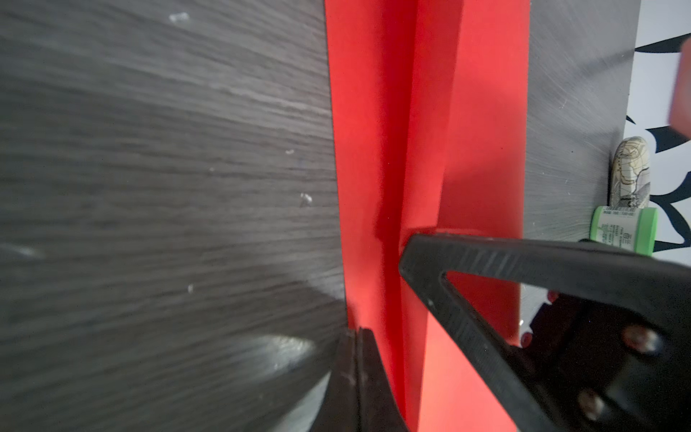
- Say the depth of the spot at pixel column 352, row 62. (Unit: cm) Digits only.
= 7.2
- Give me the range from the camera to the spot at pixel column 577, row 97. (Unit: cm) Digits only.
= 23.6
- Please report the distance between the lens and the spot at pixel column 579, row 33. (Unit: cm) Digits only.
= 22.2
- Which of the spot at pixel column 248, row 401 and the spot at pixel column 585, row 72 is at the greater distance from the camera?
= spot at pixel column 585, row 72
